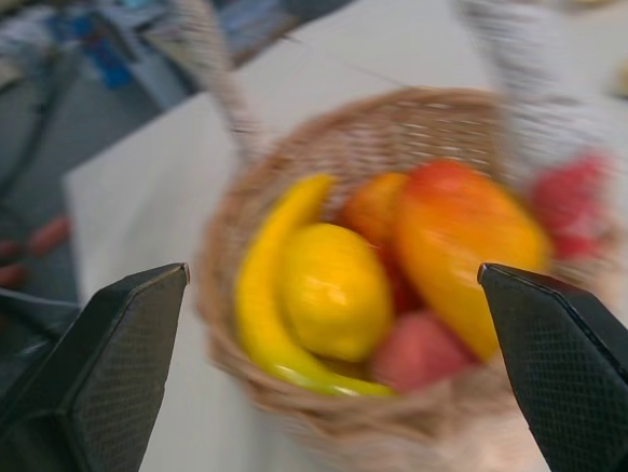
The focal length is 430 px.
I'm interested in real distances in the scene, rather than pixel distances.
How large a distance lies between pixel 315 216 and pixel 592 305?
0.189 metres

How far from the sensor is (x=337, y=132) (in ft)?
0.876

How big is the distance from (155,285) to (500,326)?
7.5cm

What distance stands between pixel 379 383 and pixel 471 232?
0.078 metres

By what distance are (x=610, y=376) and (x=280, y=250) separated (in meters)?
0.174

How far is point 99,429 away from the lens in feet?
0.197

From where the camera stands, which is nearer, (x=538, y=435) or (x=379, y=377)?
(x=538, y=435)

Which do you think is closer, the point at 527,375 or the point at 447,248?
the point at 527,375

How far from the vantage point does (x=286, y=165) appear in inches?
10.18

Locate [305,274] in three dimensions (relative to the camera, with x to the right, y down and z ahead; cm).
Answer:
(-0.4, 1.8, 19.6)

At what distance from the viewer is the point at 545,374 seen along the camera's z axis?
7.5cm

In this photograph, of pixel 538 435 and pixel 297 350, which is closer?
pixel 538 435

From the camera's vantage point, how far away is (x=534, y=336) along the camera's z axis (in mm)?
79

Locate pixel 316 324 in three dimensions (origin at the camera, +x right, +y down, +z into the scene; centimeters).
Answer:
(0.1, 4.0, 19.0)

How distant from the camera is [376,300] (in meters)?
0.195

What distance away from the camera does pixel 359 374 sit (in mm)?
204

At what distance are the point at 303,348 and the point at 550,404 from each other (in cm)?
13.1

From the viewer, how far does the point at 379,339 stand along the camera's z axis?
199mm

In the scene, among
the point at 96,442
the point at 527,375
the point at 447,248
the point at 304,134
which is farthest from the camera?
the point at 304,134

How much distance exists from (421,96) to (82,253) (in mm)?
418

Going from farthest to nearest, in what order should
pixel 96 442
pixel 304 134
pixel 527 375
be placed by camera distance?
1. pixel 304 134
2. pixel 527 375
3. pixel 96 442

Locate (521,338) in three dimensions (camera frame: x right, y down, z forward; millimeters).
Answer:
(41, 20, 84)

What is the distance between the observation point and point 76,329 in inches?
2.58
